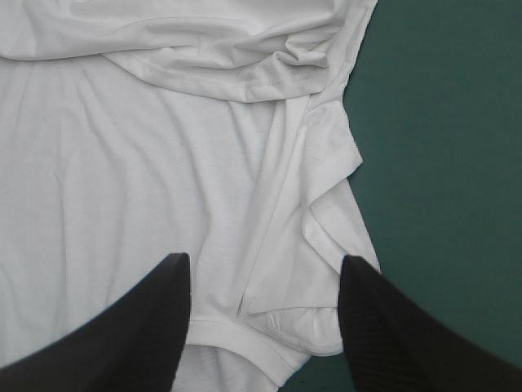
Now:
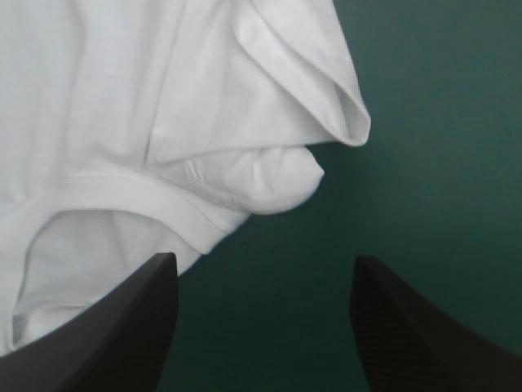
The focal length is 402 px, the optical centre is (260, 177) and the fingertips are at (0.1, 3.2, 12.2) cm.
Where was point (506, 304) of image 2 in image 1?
out of view
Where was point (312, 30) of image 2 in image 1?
[349, 232]
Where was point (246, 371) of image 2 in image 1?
out of view
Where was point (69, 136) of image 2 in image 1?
[193, 290]
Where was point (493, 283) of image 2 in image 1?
out of view
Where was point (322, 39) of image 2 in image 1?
[355, 238]
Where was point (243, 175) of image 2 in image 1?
[307, 326]
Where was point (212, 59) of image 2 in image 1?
[288, 246]
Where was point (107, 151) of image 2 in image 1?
[215, 303]
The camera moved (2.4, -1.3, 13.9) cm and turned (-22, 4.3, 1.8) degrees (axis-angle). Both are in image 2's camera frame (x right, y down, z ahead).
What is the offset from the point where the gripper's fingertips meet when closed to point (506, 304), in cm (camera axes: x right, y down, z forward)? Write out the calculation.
Match in image 1: out of view, so can't triangulate
Depth: about 23.0 cm
Right of the camera = (x - centre x) * depth / focal length = (506 - 260) * 23.0 / 402 = 14.1 cm
Down from the camera = (y - centre y) * depth / focal length = (304 - 177) * 23.0 / 402 = 7.3 cm
Offset = (right, down, depth) - fingertips = (14.1, 7.3, 23.0) - (0.1, 3.2, 12.2) = (14.0, 4.1, 10.8) cm
Between the fingers? no
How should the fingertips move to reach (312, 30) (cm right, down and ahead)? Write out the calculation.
Match in image 1: (349, 232)
Lens distortion: small
With the camera's turn undone = (349, 232) rotated by (22, -4.3, -1.8) degrees = (318, 73)
Shift in y = 73 - 30 = 43 px
Pixels from centre = 73 - 177 = -104 px
Depth = (focal length * move down - pixels from centre * move ahead) / shift = (402 * (-1.3) - (-104) * 13.9) / 43 = (-522.6 - (-1445.6)) / 43 = 923 / 43 = 21.5 cm
Right of the camera = (x - centre x) * depth / focal length = (312 - 260) * 21.5 / 402 = 2.8 cm
Down from the camera = (y - centre y) * depth / focal length = (30 - 177) * 21.5 / 402 = -7.9 cm
Offset = (right, down, depth) - fingertips = (2.8, -7.9, 21.5) - (0.1, 3.2, 12.2) = (2.7, -11.1, 9.3) cm
Between the fingers? no
